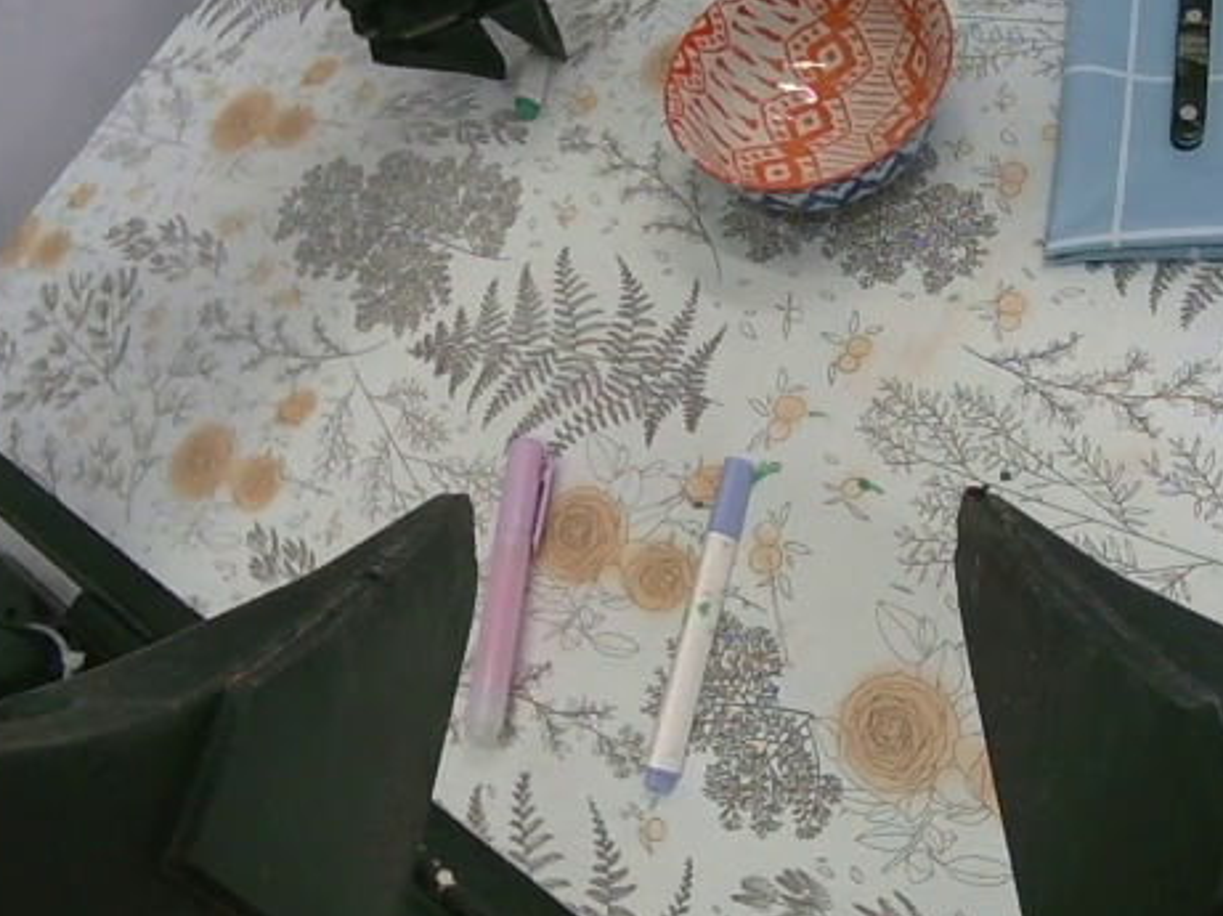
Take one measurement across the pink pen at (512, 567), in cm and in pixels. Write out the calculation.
Physical size ≈ 11.8 cm
Endpoints: (483, 745), (534, 438)
Size in pixels = sqrt((534 - 483)^2 + (745 - 438)^2) = 311 px
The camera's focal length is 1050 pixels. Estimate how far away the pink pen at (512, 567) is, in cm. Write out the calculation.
Depth = focal length * physical size / size in pixels = 1050 * 11.8 / 311 = 39.8 cm
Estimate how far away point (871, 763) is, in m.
0.347
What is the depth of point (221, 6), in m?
0.666
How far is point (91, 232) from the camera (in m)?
0.611
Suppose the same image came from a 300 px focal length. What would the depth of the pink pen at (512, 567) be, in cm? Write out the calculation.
Depth = focal length * physical size / size in pixels = 300 * 11.8 / 311 = 11.4 cm
